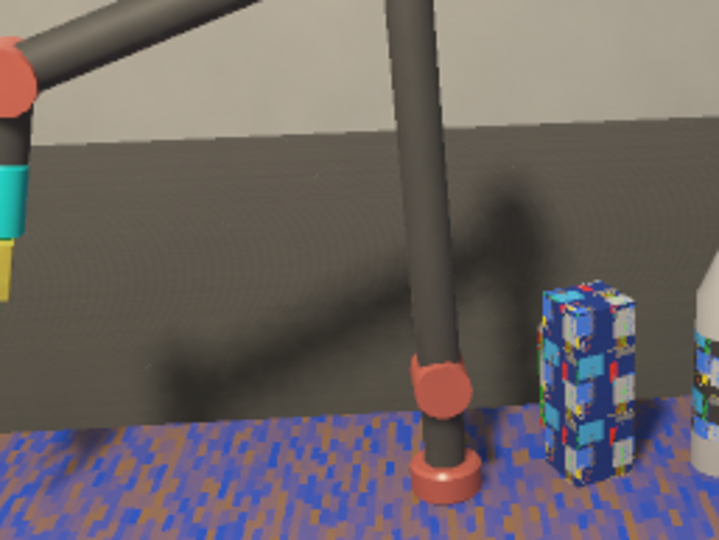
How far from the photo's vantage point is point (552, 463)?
1265 millimetres

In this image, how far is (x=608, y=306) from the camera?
3.841 ft

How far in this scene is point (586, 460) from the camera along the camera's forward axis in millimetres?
1214

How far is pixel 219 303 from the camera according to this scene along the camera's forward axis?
5.418 ft

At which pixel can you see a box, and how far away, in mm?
(588, 381), 1187 mm

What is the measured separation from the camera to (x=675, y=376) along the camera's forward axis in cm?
165.6

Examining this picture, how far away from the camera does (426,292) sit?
1.152 m

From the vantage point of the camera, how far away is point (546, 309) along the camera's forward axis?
1.214 metres

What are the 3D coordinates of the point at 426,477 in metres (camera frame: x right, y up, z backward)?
(0.065, -0.203, -1.207)

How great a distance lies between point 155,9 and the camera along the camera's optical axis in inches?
41.57

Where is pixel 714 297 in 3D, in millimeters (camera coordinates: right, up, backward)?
(340, -25, -1164)

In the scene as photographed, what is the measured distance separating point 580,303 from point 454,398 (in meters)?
0.152
